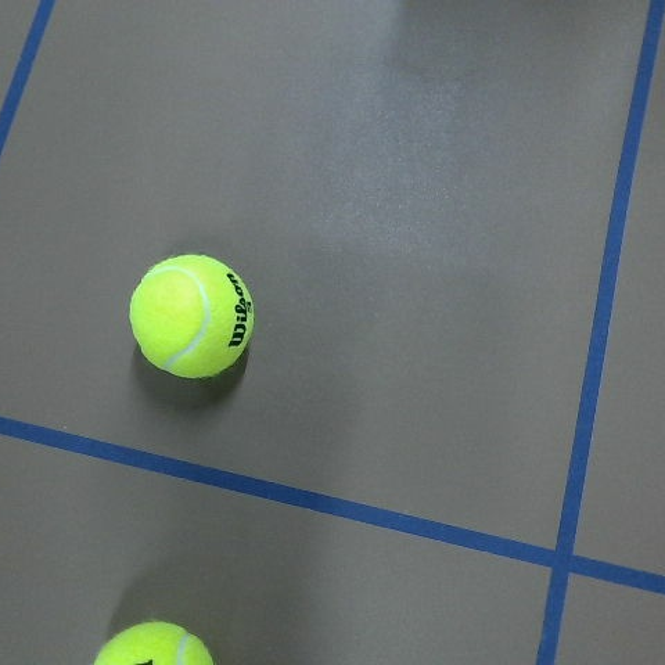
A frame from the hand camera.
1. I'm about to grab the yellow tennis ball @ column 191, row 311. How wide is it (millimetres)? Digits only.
66
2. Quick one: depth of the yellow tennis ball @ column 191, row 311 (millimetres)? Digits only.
333
